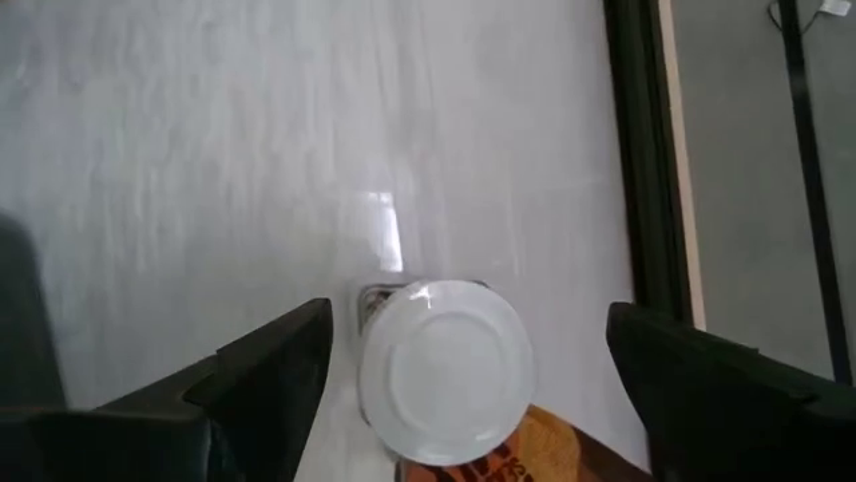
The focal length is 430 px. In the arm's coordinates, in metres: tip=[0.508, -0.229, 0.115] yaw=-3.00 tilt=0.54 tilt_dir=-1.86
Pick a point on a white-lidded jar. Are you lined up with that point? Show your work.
White-lidded jar: pixel (446, 371)
Going straight down, the gripper lands at: (474, 316)
Gap right in the image ~ -0.008 m
Gap up in the image ~ -0.014 m
Image right, in the arm's axes = (cos(yaw), sin(yaw)) = (cos(-3.00), sin(-3.00)) = (-0.990, -0.141)
Image up, in the arm's axes = (-sin(yaw), cos(yaw)) = (0.141, -0.990)
Move = gap right * image right + gap up * image up = -0.008 * (-0.990, -0.141) + (-0.014) * (0.141, -0.990) = (0.006, 0.015) m
Target = tip + move = (0.508, -0.229) + (0.006, 0.015) = (0.514, -0.214) m
Distance to move = sqrt(0.006**2 + 0.015**2) = 0.016 m
Lined up (within 0.02 m)? 0.016 < 0.02, so yes
